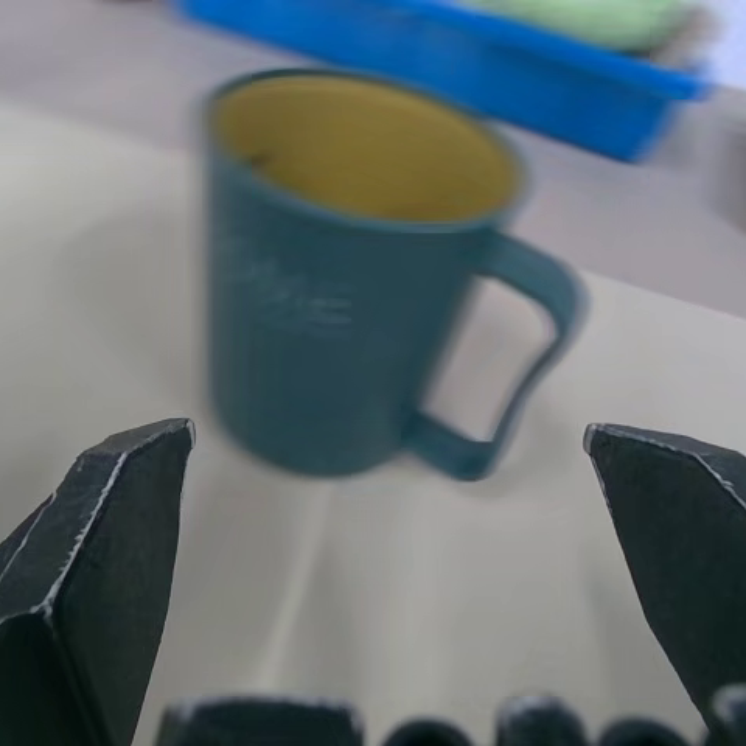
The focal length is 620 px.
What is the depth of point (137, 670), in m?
0.073
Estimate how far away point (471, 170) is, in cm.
15.8
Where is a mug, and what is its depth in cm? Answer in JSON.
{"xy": [334, 264], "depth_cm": 12.4}
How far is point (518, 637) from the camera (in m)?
0.159
